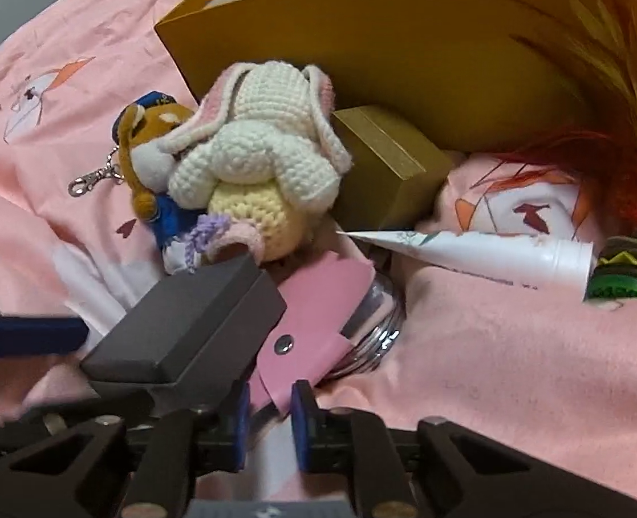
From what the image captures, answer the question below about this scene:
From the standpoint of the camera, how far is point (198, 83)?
0.894ft

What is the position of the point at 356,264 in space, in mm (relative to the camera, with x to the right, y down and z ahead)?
(18, 2, 197)

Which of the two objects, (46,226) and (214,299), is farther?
(46,226)

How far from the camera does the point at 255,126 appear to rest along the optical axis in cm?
19.4

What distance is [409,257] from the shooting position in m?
0.192

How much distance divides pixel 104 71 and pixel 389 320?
0.384m

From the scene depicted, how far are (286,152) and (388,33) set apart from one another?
90mm

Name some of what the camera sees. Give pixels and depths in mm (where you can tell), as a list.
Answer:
- feather toy [632, 121]
- green-capped white tube [495, 257]: 162 mm
- small gold box [384, 174]: 209 mm

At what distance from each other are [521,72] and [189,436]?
0.727ft

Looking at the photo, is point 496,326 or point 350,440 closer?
point 350,440

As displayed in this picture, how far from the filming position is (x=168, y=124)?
22.9 centimetres

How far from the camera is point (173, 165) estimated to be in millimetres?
216

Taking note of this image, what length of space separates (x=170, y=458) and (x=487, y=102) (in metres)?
0.228

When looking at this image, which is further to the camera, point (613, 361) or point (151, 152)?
point (151, 152)

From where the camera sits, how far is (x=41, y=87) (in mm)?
357

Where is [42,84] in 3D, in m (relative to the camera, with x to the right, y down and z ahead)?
(-0.285, -0.194, 0.357)

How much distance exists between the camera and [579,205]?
19.1 centimetres

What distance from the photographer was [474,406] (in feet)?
0.430
